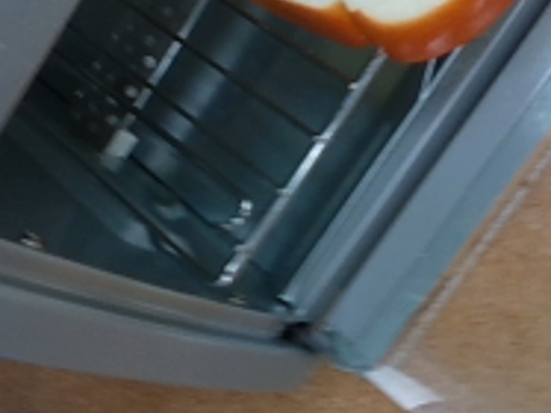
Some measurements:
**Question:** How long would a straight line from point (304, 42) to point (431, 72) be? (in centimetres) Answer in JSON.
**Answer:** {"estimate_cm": 4.8}

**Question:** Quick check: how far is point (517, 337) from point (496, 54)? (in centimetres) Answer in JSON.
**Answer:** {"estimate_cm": 11.8}

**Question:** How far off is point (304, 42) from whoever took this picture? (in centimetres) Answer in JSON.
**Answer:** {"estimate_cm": 26.8}

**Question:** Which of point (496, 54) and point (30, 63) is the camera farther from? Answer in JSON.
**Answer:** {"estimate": "point (496, 54)"}

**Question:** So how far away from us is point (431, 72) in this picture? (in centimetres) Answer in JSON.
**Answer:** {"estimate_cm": 29.2}

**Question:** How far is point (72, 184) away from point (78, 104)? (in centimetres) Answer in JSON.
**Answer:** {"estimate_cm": 8.0}

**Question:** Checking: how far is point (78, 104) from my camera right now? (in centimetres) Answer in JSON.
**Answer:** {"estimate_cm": 35.2}

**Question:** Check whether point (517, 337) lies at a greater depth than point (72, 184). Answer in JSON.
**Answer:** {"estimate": true}

